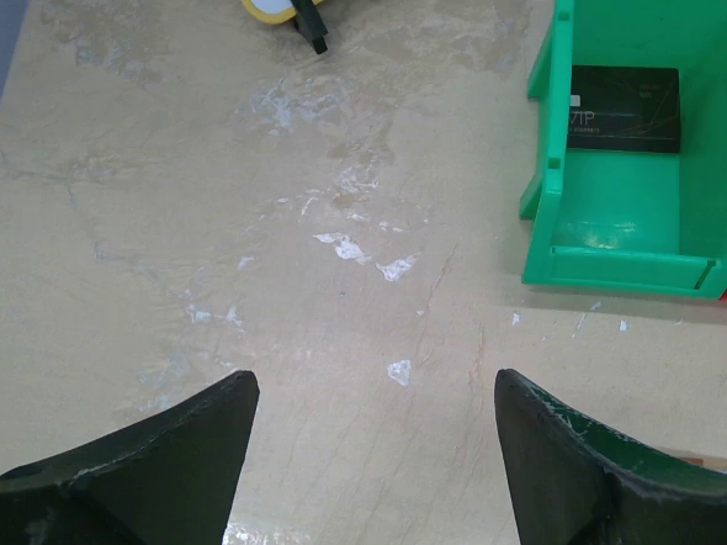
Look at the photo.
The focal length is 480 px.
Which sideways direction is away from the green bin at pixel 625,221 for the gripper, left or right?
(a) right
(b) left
b
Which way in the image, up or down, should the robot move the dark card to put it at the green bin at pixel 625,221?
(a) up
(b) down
b
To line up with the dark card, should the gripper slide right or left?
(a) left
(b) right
b
